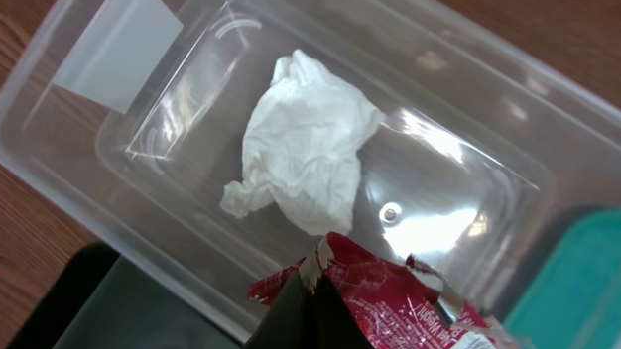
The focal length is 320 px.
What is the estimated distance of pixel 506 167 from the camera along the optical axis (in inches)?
9.58

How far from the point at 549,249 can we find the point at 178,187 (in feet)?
0.955

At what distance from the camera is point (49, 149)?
0.664 ft

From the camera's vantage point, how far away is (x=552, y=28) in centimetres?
25.5

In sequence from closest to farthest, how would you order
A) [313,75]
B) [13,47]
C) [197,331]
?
[313,75]
[197,331]
[13,47]

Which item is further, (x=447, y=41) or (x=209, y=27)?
(x=209, y=27)

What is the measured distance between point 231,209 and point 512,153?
8.21 inches

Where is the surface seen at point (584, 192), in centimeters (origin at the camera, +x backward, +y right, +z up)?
(-24.2, 20.8, -1.4)

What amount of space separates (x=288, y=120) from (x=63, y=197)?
13.6 centimetres

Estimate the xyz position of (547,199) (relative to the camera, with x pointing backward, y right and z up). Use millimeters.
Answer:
(-242, 179, -19)

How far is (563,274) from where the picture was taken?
23.8 centimetres

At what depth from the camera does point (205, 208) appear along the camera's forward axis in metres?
0.258

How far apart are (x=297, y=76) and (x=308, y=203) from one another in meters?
0.090

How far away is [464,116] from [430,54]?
7.1cm

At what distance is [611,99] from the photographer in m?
0.248

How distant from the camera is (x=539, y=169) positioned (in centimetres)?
23.9

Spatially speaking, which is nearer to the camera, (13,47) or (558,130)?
(558,130)

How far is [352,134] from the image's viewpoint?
0.229 meters

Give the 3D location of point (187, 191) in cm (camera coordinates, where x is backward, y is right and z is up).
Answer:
(-26.0, -9.9, -1.4)

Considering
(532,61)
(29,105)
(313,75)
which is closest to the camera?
(532,61)

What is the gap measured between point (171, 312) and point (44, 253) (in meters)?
0.121

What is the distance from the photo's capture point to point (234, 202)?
21.5cm
